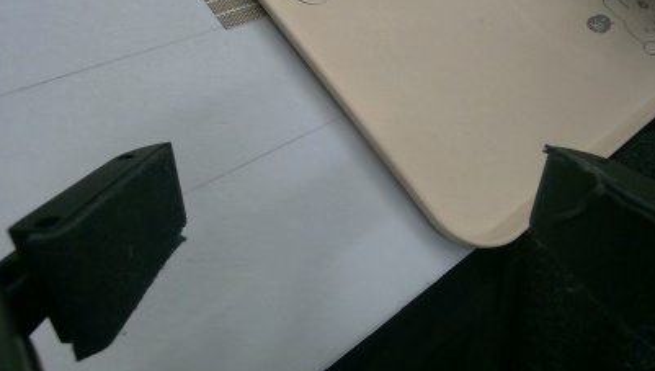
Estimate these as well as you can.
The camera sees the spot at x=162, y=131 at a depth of 189mm.
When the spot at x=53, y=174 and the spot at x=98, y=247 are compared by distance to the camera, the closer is the spot at x=98, y=247.
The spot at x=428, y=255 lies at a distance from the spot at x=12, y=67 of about 239mm.
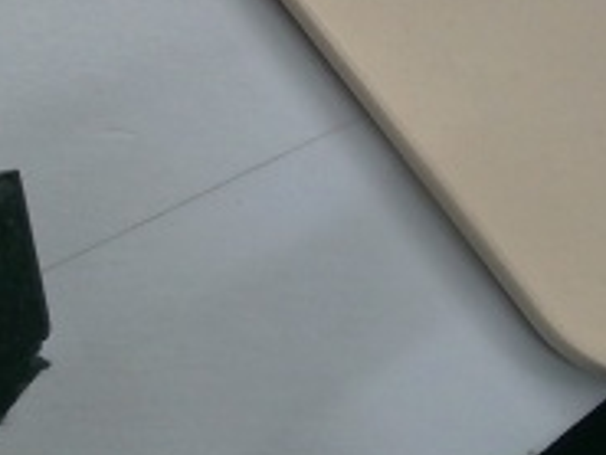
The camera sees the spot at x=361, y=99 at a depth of 215mm.
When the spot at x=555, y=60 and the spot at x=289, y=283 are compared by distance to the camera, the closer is the spot at x=289, y=283.
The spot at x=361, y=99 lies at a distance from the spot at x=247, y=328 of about 79mm.
